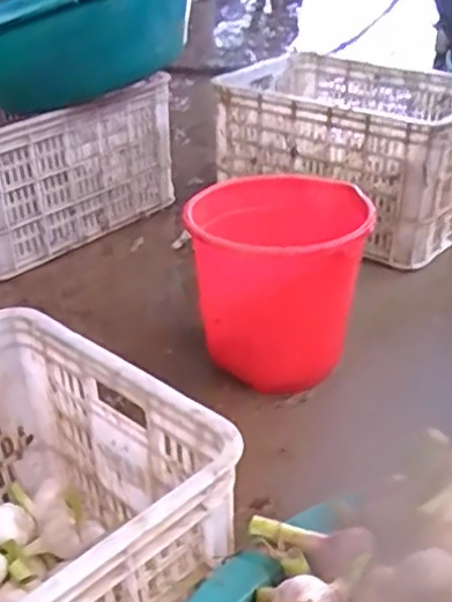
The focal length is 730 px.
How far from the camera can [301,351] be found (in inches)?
42.12

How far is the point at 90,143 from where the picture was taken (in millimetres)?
1542

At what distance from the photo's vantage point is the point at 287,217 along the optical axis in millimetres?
1202

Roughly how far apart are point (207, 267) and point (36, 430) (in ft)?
1.04

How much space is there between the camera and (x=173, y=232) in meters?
1.64

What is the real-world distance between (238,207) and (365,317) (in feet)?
1.50

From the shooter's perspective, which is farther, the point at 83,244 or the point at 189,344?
the point at 83,244

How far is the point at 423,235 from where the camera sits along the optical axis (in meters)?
1.45

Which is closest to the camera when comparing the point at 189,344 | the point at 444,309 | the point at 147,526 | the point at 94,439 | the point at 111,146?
the point at 147,526

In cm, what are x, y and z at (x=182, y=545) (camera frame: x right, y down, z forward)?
(-3.7, 20.4, 59.1)

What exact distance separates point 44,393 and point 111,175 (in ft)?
2.78

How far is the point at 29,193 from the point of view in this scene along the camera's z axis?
57.98 inches

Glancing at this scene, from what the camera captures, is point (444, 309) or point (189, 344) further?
point (444, 309)

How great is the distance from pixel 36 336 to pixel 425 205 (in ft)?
2.87

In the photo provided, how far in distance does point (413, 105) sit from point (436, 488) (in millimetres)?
1269

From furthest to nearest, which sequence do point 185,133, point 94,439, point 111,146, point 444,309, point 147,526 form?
point 185,133, point 111,146, point 444,309, point 94,439, point 147,526

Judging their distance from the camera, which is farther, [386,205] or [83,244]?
[83,244]

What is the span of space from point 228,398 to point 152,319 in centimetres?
46.7

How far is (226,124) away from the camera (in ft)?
5.22

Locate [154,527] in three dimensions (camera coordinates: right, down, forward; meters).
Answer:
(-0.054, 0.170, 0.536)

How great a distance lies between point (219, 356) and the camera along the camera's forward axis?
1.05m

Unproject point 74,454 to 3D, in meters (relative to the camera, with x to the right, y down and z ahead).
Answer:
(-0.179, 0.181, 0.847)

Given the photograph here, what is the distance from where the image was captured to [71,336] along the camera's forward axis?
76.1cm
